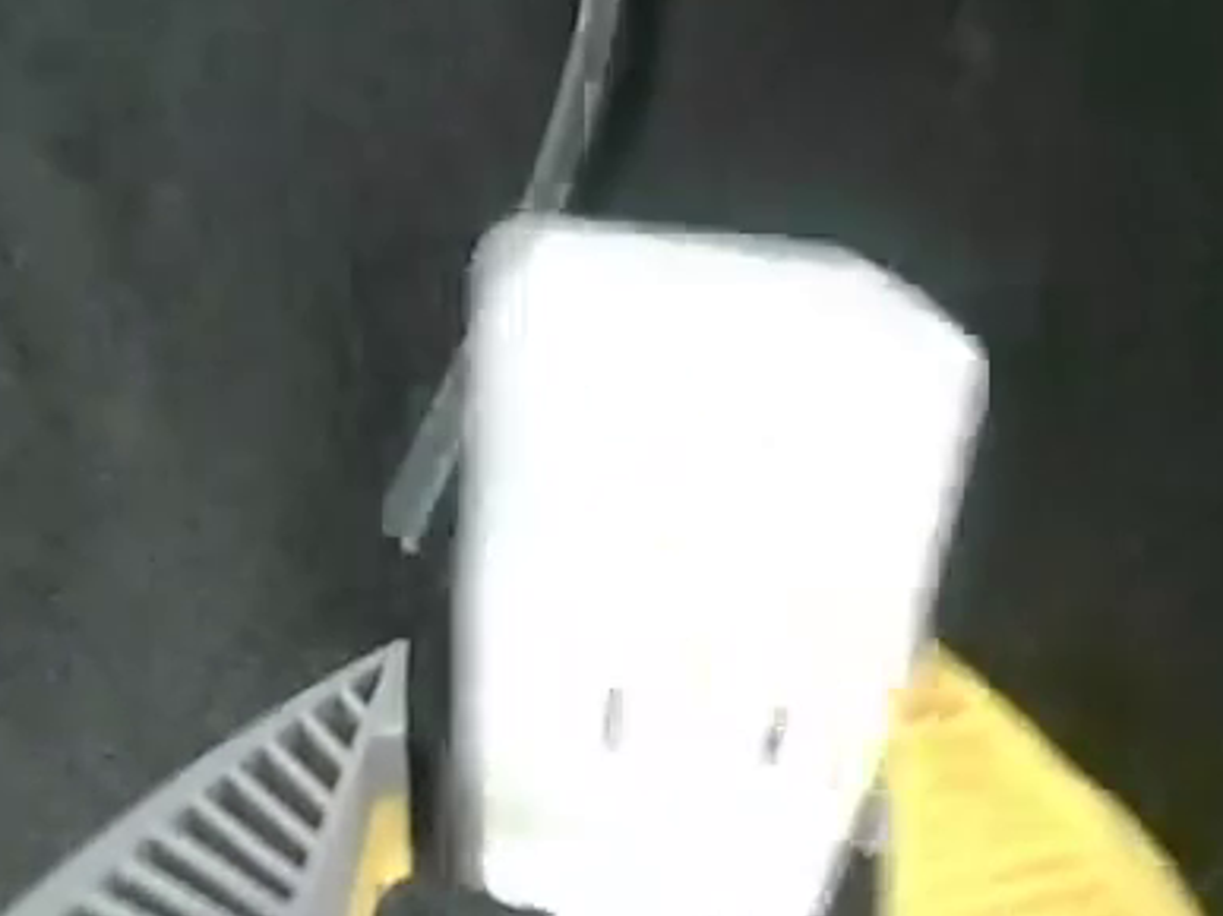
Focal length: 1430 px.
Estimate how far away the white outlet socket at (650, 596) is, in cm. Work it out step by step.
Actual span ≈ 3.6 cm
Edges: (453, 578), (928, 622)
Span in the image = √((928 - 453)² + (622 - 578)²) = 477 px
Distance = focal length × actual span / span in the image = 1430 × 3.6 / 477 = 10.8 cm
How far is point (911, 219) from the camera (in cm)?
11.6
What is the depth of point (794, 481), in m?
0.105
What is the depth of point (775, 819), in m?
0.114
